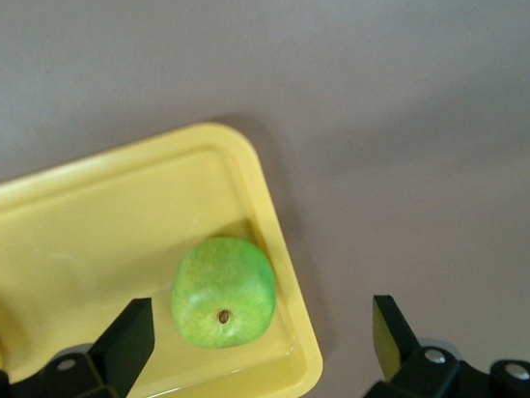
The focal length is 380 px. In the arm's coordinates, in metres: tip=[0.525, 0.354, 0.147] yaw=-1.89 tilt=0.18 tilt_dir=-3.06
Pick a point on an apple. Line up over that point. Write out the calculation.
Apple: pixel (224, 294)
Spot straight below the gripper: (259, 202)
Offset right in the image: about -0.027 m
Offset up in the image: about -0.050 m
Image right, in the arm's axes = (cos(yaw), sin(yaw)) = (cos(-1.89), sin(-1.89)) = (-0.314, -0.949)
Image up, in the arm's axes = (-sin(yaw), cos(yaw)) = (0.949, -0.314)
Move = offset right * image right + offset up * image up = -0.027 * (-0.314, -0.949) + (-0.050) * (0.949, -0.314) = (-0.039, 0.041) m
Goal = tip + move = (0.525, 0.354) + (-0.039, 0.041) = (0.486, 0.395) m
Length of the move = sqrt((-0.039)^2 + 0.041^2) = 0.057 m
Lined up already (within 0.02 m)? 0.057 >= 0.02, so no
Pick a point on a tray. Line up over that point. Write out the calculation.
Tray: pixel (93, 223)
Spot straight below the gripper: (259, 202)
Offset right in the image: about -0.134 m
Offset up in the image: about -0.022 m
Image right, in the arm's axes = (cos(yaw), sin(yaw)) = (cos(-1.89), sin(-1.89)) = (-0.314, -0.949)
Image up, in the arm's axes = (-sin(yaw), cos(yaw)) = (0.949, -0.314)
Move = offset right * image right + offset up * image up = -0.134 * (-0.314, -0.949) + (-0.022) * (0.949, -0.314) = (0.021, 0.134) m
Goal = tip + move = (0.525, 0.354) + (0.021, 0.134) = (0.546, 0.488) m
Length of the move = sqrt(0.021^2 + 0.134^2) = 0.136 m
Lined up already (within 0.02 m)? 0.136 >= 0.02, so no
